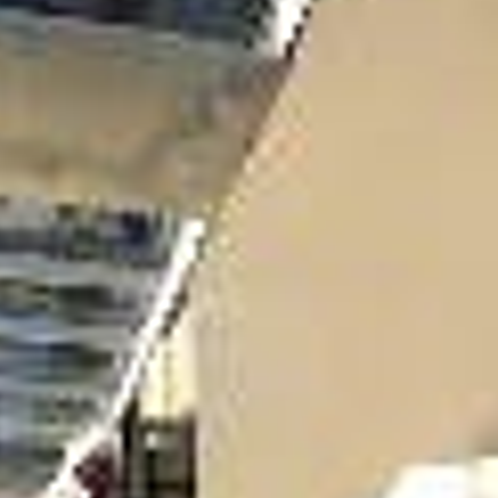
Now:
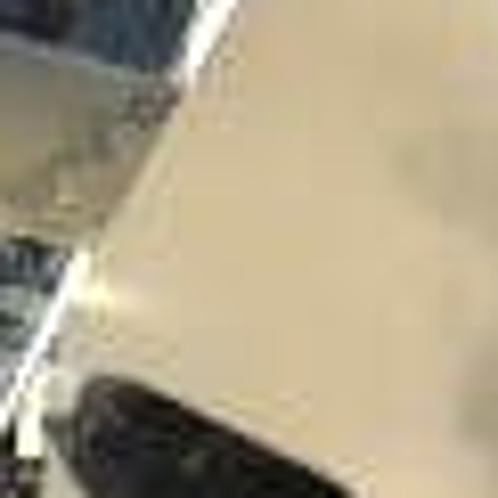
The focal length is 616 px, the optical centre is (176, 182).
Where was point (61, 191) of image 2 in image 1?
[172, 166]
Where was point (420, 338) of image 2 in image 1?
out of view
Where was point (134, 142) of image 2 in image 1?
[240, 112]
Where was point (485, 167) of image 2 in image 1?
out of view
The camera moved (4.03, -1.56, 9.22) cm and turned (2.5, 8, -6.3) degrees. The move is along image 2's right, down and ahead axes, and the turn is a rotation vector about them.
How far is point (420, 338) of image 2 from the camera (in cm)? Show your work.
Same point in image 1: out of view, so can't triangulate
Depth ≈ 23.8 cm
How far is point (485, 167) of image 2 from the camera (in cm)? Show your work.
Same point in image 1: out of view, so can't triangulate
Depth ≈ 22.6 cm
